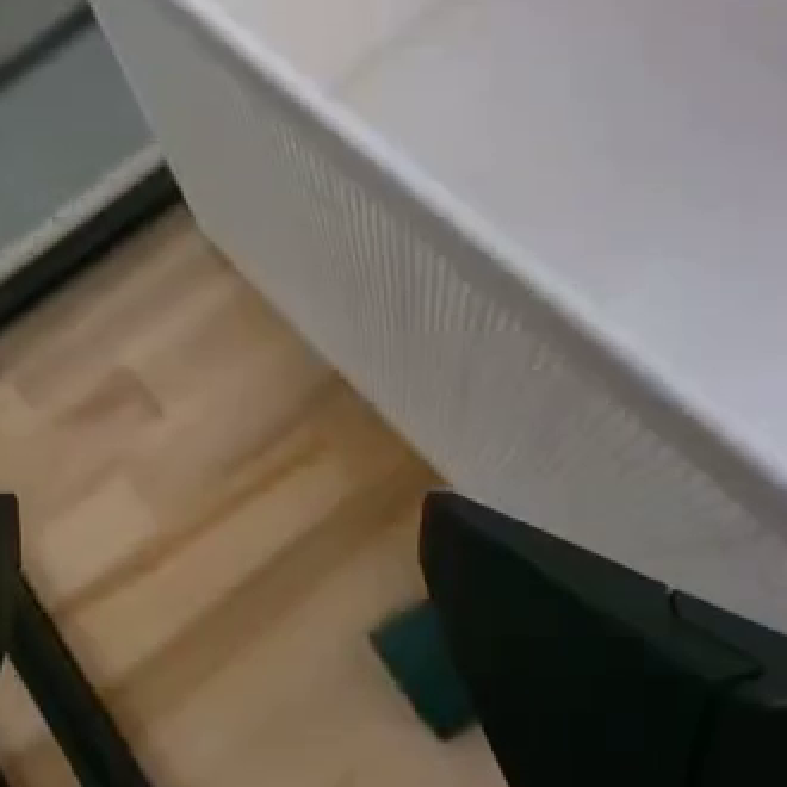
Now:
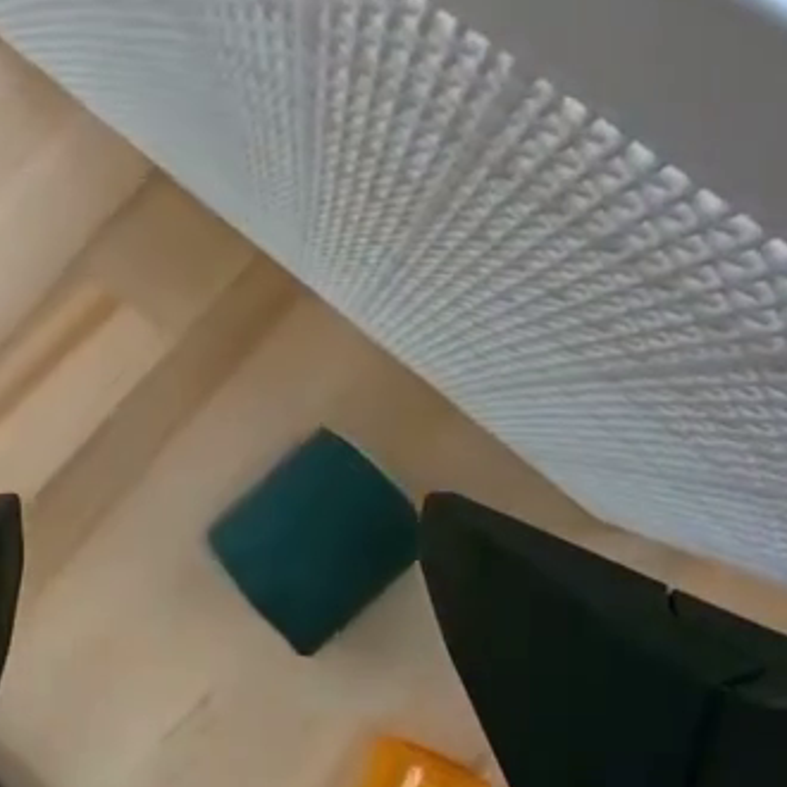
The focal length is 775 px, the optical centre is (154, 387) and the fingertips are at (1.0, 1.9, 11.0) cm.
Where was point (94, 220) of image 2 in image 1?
[297, 401]
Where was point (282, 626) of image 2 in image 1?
[428, 715]
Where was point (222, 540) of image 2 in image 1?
[381, 643]
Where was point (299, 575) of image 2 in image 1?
[435, 679]
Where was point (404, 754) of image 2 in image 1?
out of view
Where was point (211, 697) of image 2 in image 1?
[355, 771]
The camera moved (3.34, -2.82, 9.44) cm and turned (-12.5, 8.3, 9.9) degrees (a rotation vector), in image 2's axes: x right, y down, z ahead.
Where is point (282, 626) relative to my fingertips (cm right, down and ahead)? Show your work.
Same point in image 1: (428, 715)
Lens distortion: small
Without the rotation = (428, 715) rotated by (12.5, -8.3, -9.9) degrees = (328, 485)
Shift in y = 485 − 626 = -141 px
Pixels from centre = 485 − 387 = 98 px
Depth = (focal length × move down − pixels from centre × move ahead) ÷ shift = (775 × (-2.82) − 98 × 9.44) ÷ (-141) = (-2185.5 − 925.12) ÷ (-141) = -3110.62 ÷ (-141) = 22.1 cm
Right of the camera = (x − centre x) × depth ÷ focal length = (282 − 154) × 22.1 ÷ 775 = 3.7 cm
Down from the camera = (y − centre y) × depth ÷ focal length = (626 − 387) × 22.1 ÷ 775 = 6.8 cm
From the fingertips = (right, down, depth) − fingertips = (3.7, 6.8, 22.1) − (1.0, 1.9, 11.0) = (2.7, 4.9, 11.1) cm
Between the fingers? no
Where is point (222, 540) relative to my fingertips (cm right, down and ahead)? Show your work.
Same point in image 1: (381, 643)
Lens distortion: small
Without the rotation = (381, 643) rotated by (12.5, -8.3, -9.9) degrees = (280, 431)
Shift in y = 431 − 540 = -109 px
Pixels from centre = 431 − 387 = 44 px
Depth = (focal length × move down − pixels from centre × move ahead) ÷ shift = (775 × (-2.82) − 44 × 9.44) ÷ (-109) = (-2185.5 − 415.36) ÷ (-109) = -2600.86 ÷ (-109) = 23.9 cm
Right of the camera = (x − centre x) × depth ÷ focal length = (222 − 154) × 23.9 ÷ 775 = 2.1 cm
Down from the camera = (y − centre y) × depth ÷ focal length = (540 − 387) × 23.9 ÷ 775 = 4.7 cm
From the fingertips = (right, down, depth) − fingertips = (2.1, 4.7, 23.9) − (1.0, 1.9, 11.0) = (1.1, 2.8, 12.9) cm
Between the fingers? no
